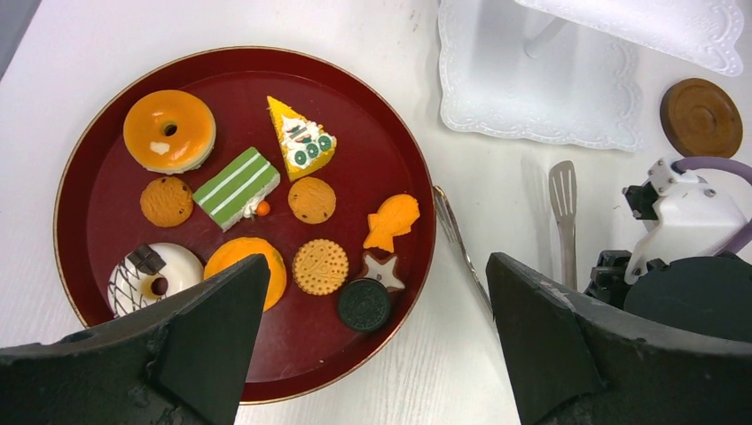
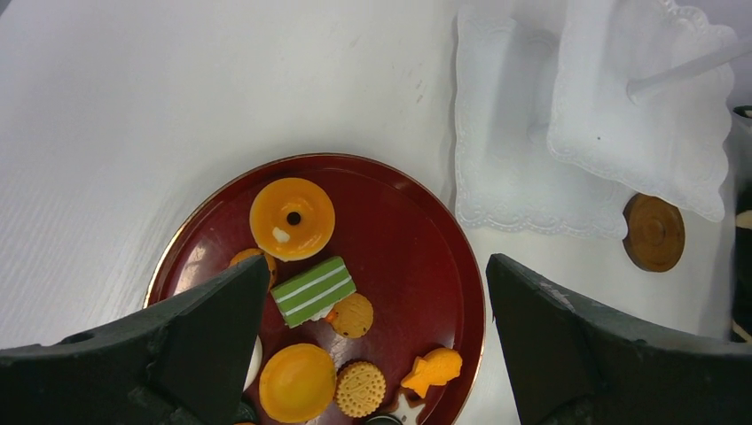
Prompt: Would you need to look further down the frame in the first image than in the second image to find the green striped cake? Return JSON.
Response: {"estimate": "no"}

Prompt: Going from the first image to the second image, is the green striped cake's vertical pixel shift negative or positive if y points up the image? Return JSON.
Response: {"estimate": "negative"}

